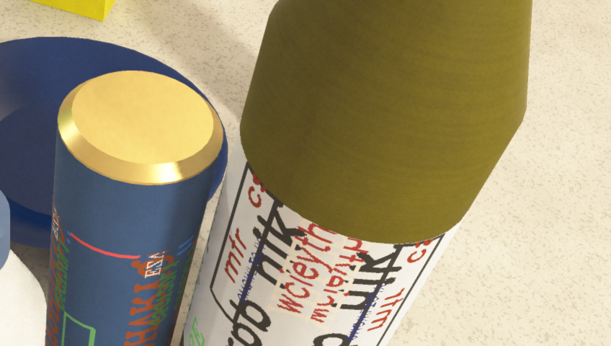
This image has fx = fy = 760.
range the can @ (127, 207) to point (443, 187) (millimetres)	100
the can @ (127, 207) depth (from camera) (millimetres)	237
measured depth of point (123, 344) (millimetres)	291
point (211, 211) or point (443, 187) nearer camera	point (443, 187)
